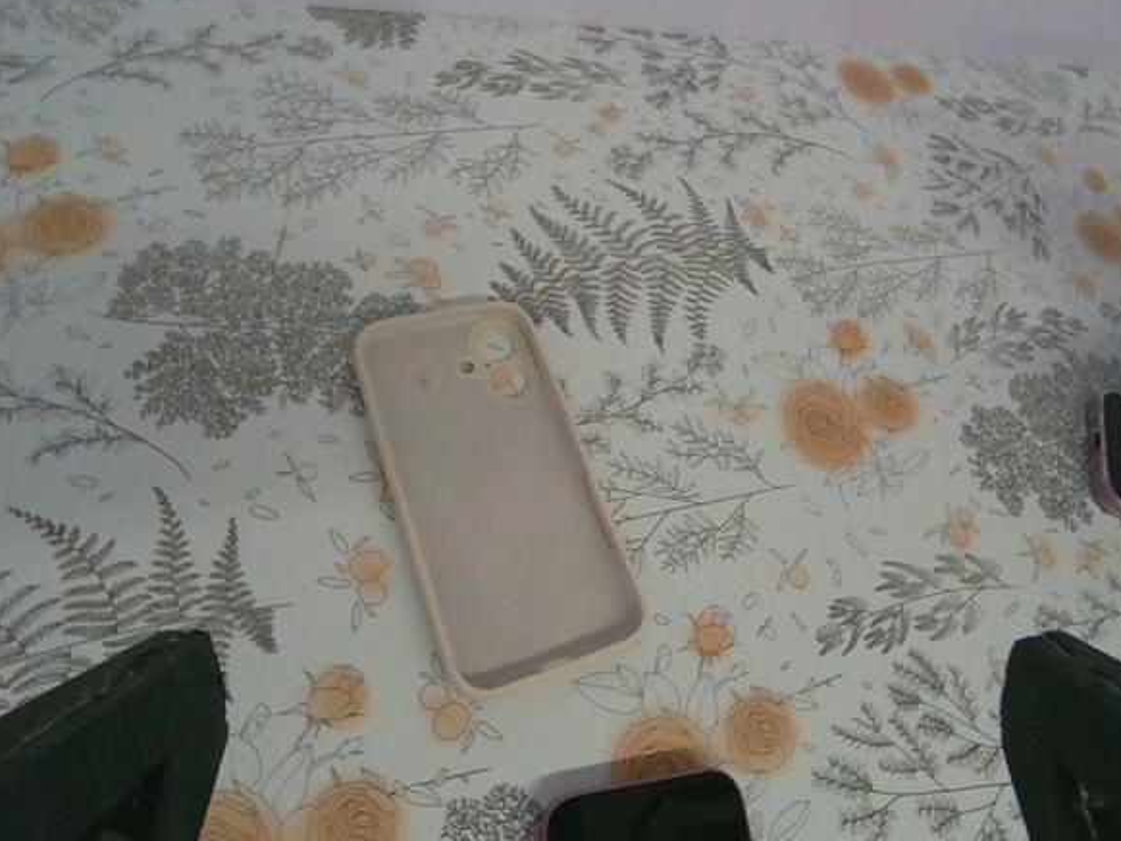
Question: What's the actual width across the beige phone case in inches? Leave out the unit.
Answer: 3

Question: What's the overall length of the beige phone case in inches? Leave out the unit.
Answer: 6

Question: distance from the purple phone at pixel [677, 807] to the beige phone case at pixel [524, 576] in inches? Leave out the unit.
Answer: 4

